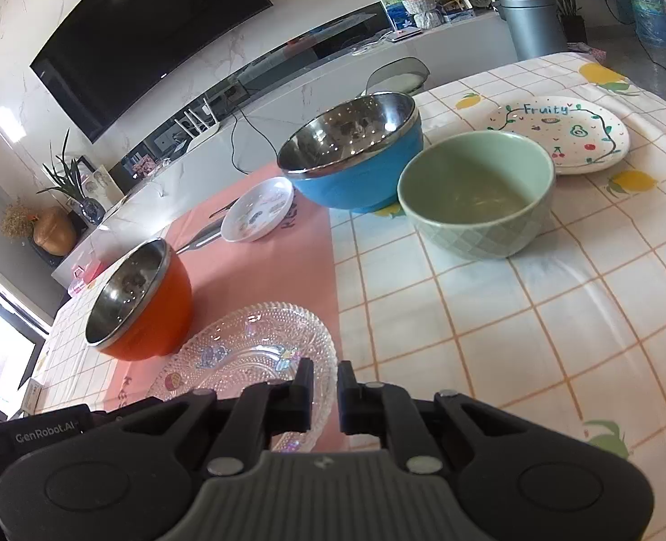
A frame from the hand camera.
1. Next: point (111,80) or point (517,219), which is closer to the camera? Use a full sentence.
Between point (111,80) and point (517,219), the one that comes first in depth is point (517,219).
2. I need to know which of point (100,176) and point (286,414) is farther from the camera. Use a full sentence.
Of the two, point (100,176) and point (286,414), the farther is point (100,176).
3. Point (100,176) and point (286,414): distance? Report lengths in mm. Use a full sentence.
The Euclidean distance from point (100,176) to point (286,414) measures 2162 millimetres.
4. What depth does the camera see point (484,254) at? Report lengths in mm. Use a full sentence.
Looking through the camera, point (484,254) is about 174 millimetres away.
5. Give me the depth of point (279,314). Report lengths in mm. Use a full sentence.
Point (279,314) appears at a camera distance of 190 millimetres.
